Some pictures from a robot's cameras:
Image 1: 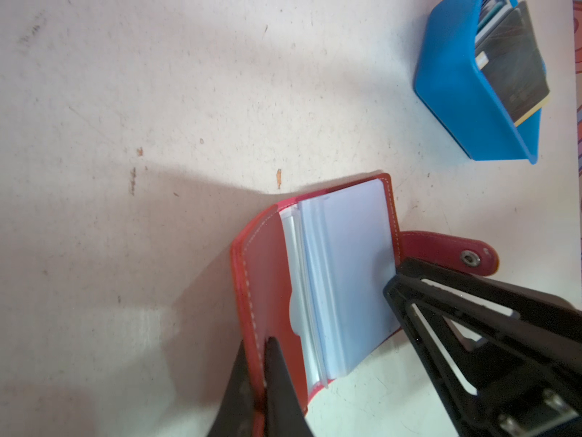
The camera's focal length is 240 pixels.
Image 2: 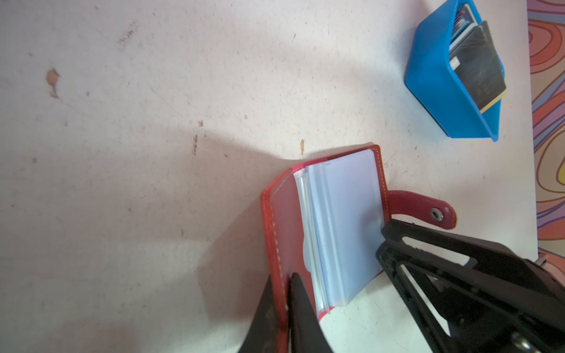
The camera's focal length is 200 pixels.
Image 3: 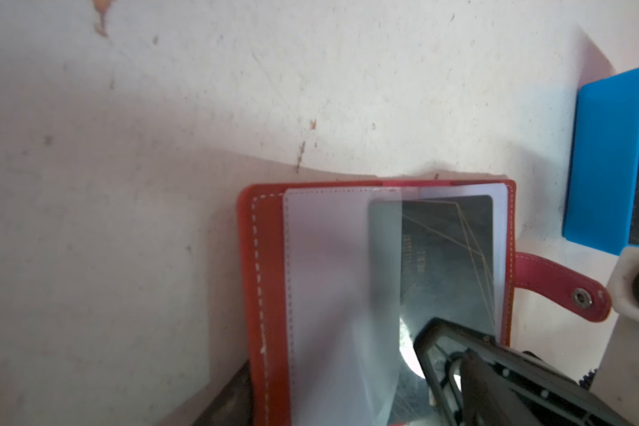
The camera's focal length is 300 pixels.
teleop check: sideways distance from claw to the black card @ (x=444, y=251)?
right by 1.5 inches
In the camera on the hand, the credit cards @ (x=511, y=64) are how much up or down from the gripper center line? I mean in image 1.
up by 3.9 inches
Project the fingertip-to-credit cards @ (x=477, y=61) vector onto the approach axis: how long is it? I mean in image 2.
5.7 inches
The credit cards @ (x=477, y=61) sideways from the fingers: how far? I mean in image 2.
right by 7.2 inches
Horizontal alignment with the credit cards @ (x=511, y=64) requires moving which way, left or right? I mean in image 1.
right
